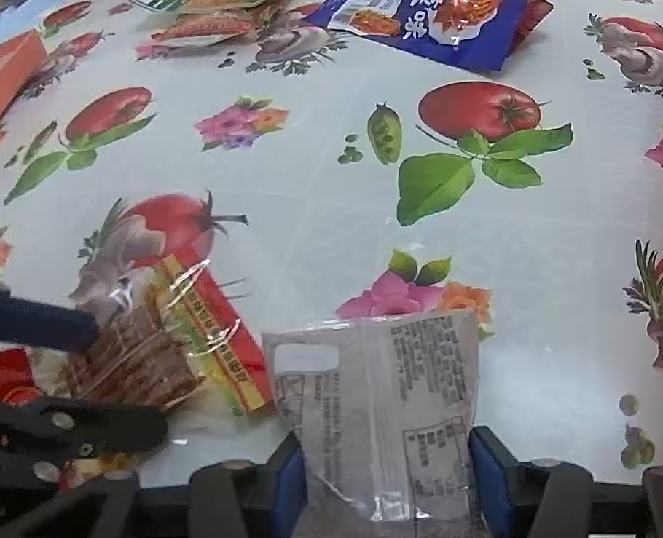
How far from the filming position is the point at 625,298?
0.189 m

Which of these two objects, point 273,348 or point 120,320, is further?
point 120,320

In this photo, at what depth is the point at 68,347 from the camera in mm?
208

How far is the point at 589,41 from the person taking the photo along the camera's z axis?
0.327 metres

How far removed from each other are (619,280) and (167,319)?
185mm

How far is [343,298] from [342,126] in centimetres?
12.0

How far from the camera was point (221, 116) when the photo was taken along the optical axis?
321 millimetres

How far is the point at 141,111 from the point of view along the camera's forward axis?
347 millimetres

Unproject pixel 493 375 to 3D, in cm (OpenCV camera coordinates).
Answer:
(5.6, 3.7, 18.0)

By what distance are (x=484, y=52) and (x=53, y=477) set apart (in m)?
0.318

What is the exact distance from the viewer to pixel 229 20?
399mm

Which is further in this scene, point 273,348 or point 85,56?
point 85,56

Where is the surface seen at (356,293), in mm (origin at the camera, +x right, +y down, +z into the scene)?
(10, 10, 214)

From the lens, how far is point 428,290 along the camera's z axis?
0.209 meters

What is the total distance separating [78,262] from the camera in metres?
0.256

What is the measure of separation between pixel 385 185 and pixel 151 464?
0.527 feet

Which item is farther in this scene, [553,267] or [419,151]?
[419,151]
